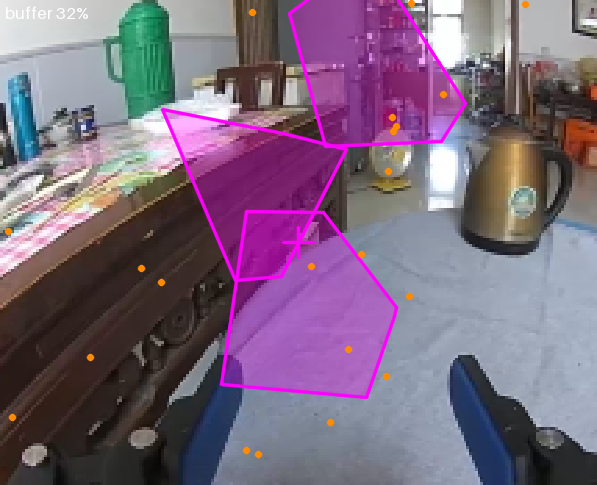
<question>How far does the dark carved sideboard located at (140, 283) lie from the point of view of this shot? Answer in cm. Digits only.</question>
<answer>34.9</answer>
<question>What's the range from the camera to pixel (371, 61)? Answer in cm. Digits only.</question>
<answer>324.2</answer>
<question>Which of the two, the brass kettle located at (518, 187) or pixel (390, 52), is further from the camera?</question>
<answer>pixel (390, 52)</answer>
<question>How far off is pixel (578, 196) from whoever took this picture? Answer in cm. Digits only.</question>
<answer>244.2</answer>
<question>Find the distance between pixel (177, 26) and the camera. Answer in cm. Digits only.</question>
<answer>172.6</answer>
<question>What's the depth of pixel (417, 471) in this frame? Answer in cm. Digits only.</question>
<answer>28.5</answer>
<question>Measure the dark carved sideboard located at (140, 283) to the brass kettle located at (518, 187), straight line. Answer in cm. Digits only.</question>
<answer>56.3</answer>
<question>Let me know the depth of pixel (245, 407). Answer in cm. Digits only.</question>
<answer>37.5</answer>
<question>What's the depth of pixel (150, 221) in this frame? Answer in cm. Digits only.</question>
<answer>35.1</answer>
